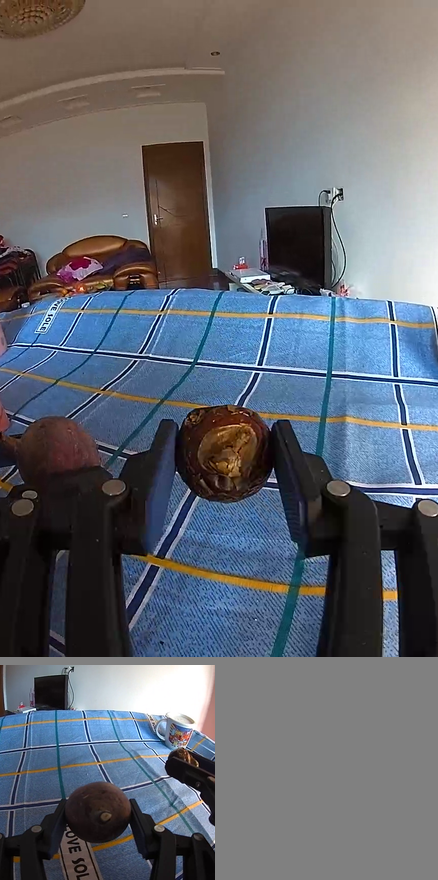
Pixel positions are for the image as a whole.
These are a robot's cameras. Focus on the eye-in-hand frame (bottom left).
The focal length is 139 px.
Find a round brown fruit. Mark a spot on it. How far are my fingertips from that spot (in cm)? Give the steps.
Where the fingertips would meet: pixel (97, 803), depth ≈ 13.1 cm
Round brown fruit: pixel (98, 811), depth ≈ 8.3 cm
Forward = object depth - fingertip depth = 8.3 - 13.1 = -4.8 cm
Right of the fingertips ≈ 0.1 cm
Down from the fingertips ≈ -0.7 cm
Total distance = √(forward² + right² + down²) = √((-4.8)² + 0.1² + (-0.7)²) = 4.9 cm
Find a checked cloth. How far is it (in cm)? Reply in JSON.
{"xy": [34, 757], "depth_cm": 26.6}
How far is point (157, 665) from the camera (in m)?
0.818
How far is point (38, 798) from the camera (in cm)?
18.5
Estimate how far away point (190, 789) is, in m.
0.222
